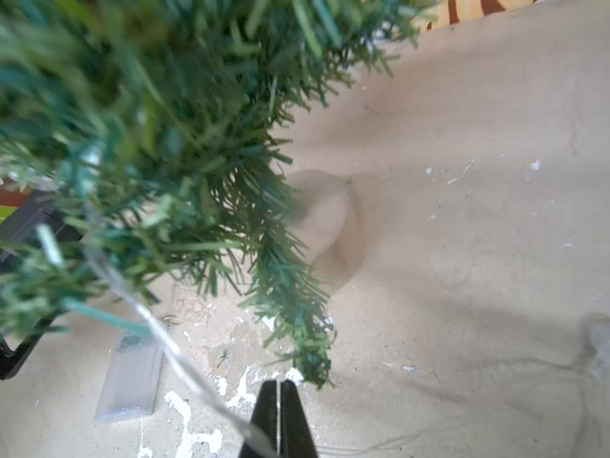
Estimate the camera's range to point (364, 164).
307 mm

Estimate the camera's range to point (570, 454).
150 mm

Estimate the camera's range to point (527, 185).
233 mm

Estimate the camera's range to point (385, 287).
226 mm

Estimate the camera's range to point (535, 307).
188 mm

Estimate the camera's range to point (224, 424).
209 mm

